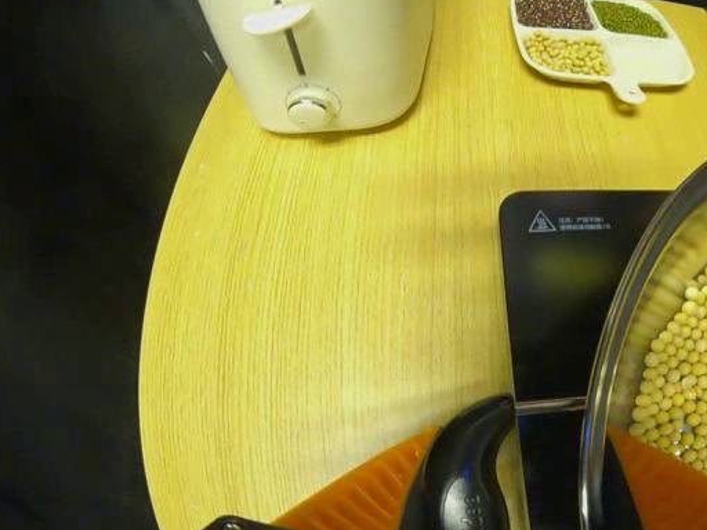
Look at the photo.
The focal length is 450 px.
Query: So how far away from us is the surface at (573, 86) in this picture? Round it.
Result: Approx. 28 cm
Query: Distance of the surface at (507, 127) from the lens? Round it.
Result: Approx. 28 cm
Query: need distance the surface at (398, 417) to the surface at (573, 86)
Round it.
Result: Approx. 29 cm
